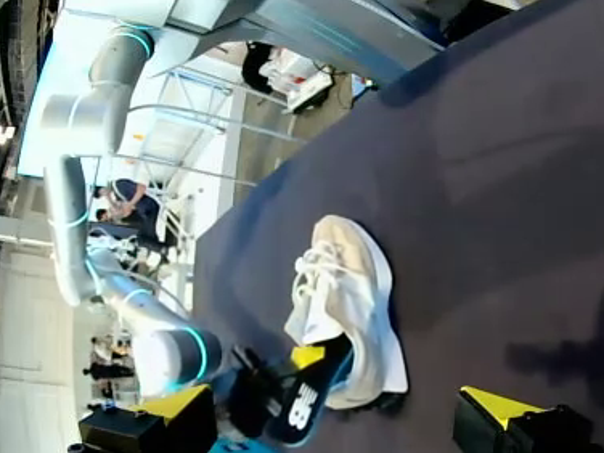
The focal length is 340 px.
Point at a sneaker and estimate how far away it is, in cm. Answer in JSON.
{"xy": [344, 273], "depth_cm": 43.8}
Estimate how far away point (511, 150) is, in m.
0.345
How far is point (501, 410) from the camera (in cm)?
7.4
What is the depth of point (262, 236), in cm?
79.4
